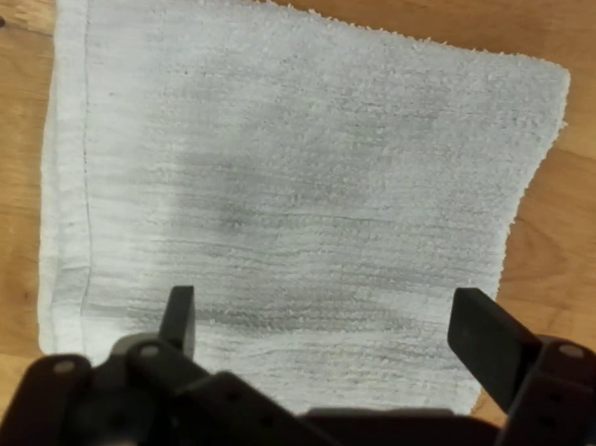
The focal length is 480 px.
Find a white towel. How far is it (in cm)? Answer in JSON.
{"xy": [294, 154], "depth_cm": 21.5}
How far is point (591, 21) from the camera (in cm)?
21.0
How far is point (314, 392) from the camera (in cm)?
25.1
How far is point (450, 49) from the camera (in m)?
0.20
